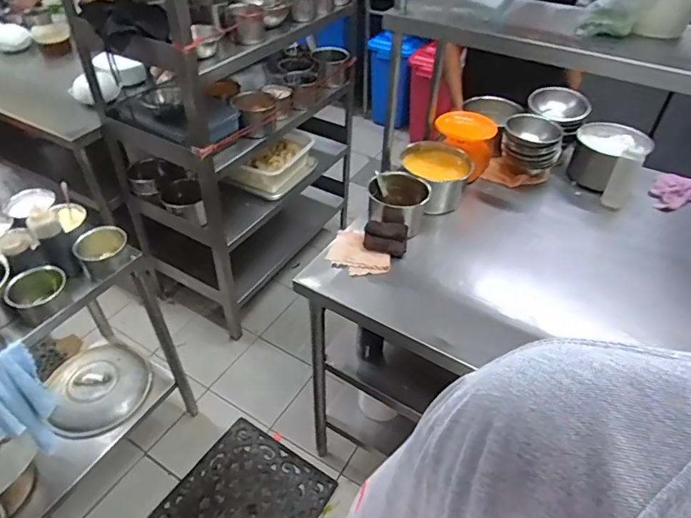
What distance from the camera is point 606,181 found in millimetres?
1345

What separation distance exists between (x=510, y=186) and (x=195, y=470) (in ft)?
4.560

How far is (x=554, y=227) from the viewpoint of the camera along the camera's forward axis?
4.169 ft

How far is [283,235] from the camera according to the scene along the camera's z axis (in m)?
2.484

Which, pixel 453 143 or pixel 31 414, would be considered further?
pixel 453 143

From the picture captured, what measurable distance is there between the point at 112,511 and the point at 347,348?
0.986 m

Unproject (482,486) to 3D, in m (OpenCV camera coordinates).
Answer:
(0.065, 0.107, 0.228)

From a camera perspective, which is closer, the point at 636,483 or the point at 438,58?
the point at 636,483

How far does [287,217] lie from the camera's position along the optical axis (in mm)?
2478

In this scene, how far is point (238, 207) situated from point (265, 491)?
100.4cm

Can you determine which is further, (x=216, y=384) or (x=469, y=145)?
(x=216, y=384)

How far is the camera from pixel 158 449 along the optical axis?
172.9 centimetres

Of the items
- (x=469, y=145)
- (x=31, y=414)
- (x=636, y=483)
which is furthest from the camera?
(x=469, y=145)

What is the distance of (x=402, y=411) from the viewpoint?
1.257 m

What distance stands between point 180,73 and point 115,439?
44.90 inches

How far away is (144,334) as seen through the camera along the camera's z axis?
7.096ft

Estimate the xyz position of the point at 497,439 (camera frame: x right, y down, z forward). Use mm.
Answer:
(70, 83, 223)

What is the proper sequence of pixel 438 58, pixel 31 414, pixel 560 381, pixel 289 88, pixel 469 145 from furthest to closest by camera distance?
pixel 289 88
pixel 438 58
pixel 469 145
pixel 31 414
pixel 560 381

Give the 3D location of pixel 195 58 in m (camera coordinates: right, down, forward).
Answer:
(-0.417, -0.558, 1.347)

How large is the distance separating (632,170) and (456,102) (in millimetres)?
743

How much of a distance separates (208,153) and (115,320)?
1.097m

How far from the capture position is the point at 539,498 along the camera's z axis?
206 millimetres

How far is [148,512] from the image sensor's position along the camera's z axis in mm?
1567
